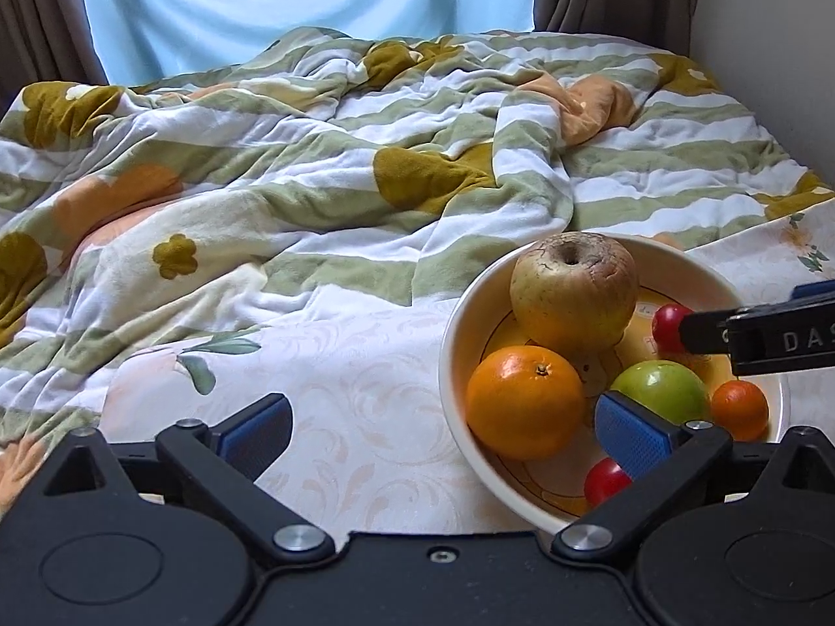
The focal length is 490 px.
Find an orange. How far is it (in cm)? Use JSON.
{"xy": [525, 403], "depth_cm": 21.0}
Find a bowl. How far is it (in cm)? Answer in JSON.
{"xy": [542, 492], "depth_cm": 21.6}
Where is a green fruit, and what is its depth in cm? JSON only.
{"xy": [670, 389], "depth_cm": 20.3}
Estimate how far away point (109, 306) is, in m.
0.535
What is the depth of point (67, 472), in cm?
7.0
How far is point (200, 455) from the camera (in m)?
0.080
